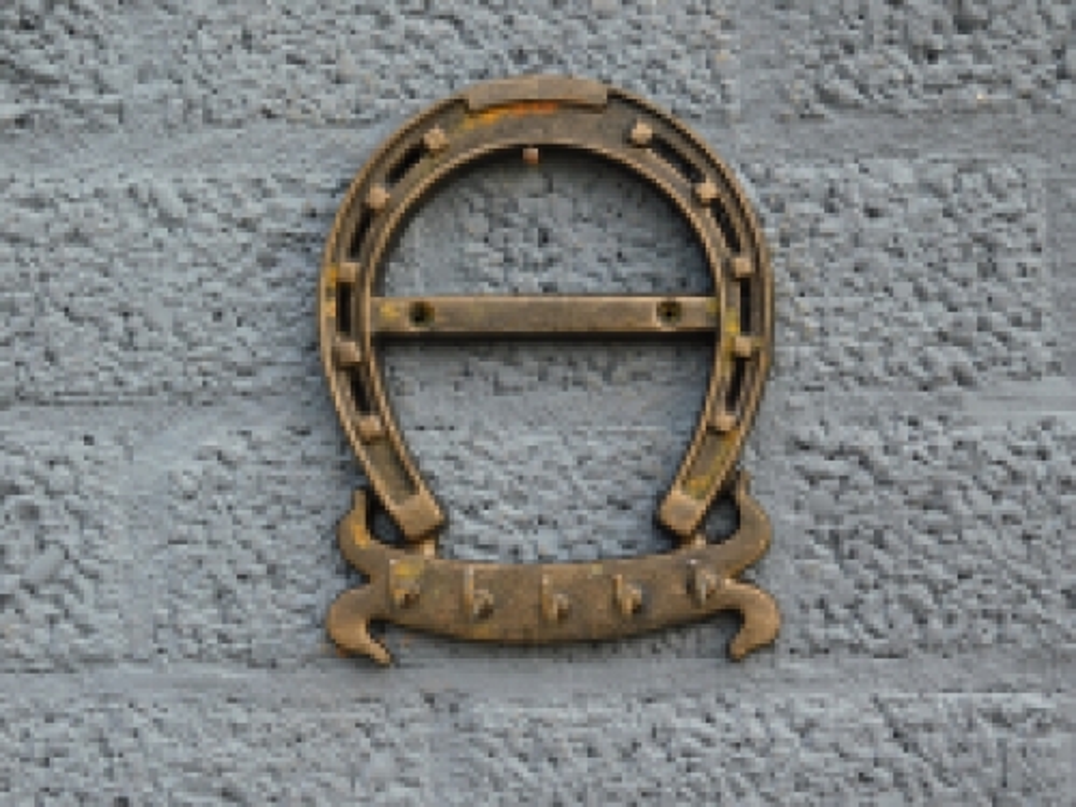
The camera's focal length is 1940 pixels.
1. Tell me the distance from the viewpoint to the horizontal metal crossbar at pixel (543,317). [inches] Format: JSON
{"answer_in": 23.7}
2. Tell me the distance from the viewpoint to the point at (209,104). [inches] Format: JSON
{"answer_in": 24.4}
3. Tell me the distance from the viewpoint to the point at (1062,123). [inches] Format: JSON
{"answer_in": 24.1}
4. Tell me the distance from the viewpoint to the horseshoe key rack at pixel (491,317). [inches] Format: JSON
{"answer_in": 23.7}
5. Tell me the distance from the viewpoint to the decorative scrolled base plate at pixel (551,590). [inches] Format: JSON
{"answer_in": 23.3}
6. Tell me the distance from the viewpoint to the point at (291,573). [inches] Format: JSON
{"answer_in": 23.8}
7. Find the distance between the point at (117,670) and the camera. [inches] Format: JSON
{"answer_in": 23.9}
